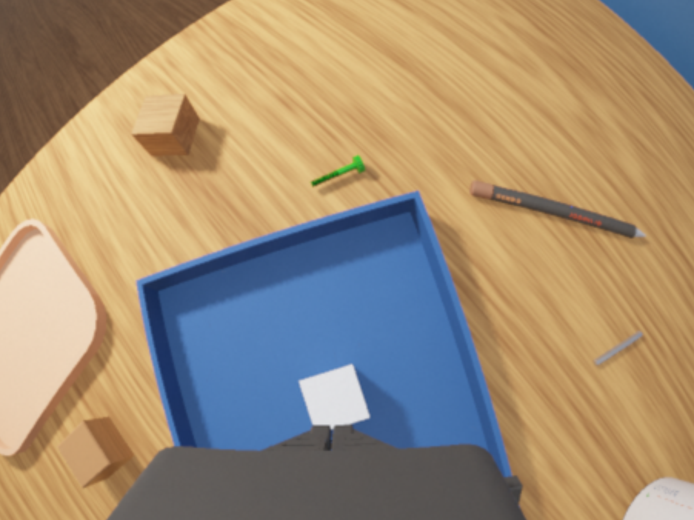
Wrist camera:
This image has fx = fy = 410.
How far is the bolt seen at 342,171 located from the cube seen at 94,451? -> Roughly 0.235 m in a straight line.
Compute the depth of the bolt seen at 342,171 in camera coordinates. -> Its depth is about 0.259 m.
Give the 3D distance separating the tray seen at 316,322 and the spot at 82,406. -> Close to 0.179 m.
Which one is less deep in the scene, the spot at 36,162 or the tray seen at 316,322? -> The tray seen at 316,322 is in front.
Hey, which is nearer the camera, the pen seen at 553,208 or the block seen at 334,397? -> Should be the block.
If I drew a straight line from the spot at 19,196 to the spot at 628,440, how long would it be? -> Estimated: 0.522 m.
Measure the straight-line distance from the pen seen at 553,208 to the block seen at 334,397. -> About 0.186 m.
